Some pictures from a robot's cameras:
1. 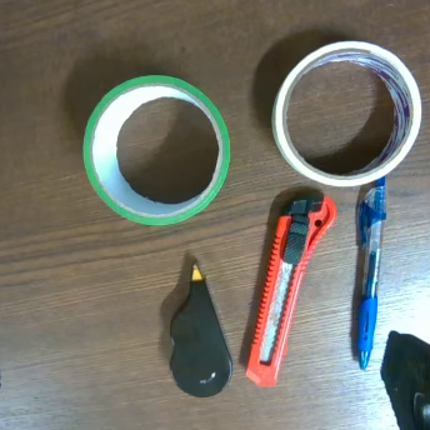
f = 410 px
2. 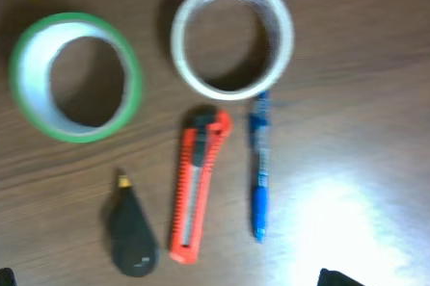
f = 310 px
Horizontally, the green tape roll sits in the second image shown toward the left.
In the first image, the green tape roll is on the left.
